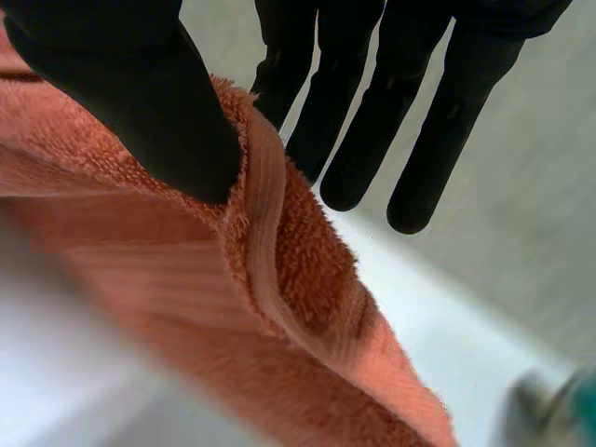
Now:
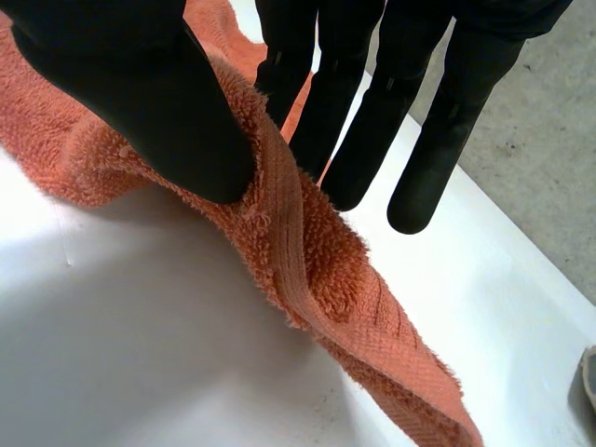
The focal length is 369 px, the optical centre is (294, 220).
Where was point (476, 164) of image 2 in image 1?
[385, 229]
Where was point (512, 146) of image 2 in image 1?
hidden
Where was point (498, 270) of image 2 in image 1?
[416, 333]
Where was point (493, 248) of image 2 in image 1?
[409, 311]
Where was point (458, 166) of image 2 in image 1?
[371, 234]
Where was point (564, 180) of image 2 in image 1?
[458, 231]
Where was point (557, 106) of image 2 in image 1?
hidden
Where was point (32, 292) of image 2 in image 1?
out of view
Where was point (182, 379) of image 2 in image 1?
out of view
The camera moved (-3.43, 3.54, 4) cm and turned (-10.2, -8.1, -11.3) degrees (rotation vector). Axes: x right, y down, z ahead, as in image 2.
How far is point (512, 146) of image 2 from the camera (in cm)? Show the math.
Match in image 1: hidden, so can't triangulate
Estimated depth ≈ 58.2 cm
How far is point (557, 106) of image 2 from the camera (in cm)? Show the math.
Match in image 1: hidden, so can't triangulate
Estimated depth ≈ 53.8 cm
